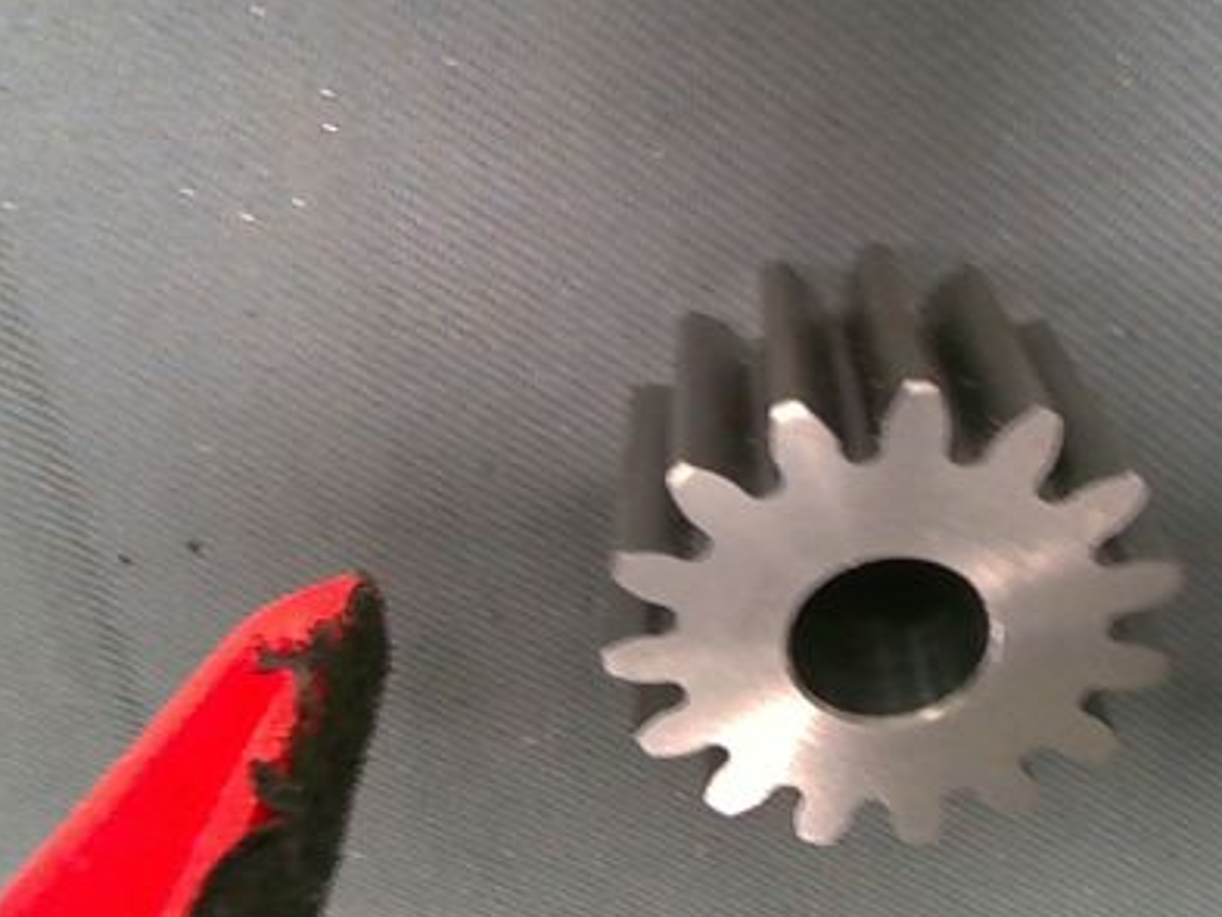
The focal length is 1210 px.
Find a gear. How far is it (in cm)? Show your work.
Position in the image: (909, 610)
Edge pixels: (714, 320), (1010, 809)
Apparent size = sqrt((1010 - 714)**2 + (809 - 320)**2) = 572 px
Real size ~ 4.5 cm
Distance from the camera = focal length * real size / apparent size = 1210 * 4.5 / 572 = 9.5 cm
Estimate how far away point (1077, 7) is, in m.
0.092
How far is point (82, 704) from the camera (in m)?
0.120
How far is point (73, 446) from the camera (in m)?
0.107
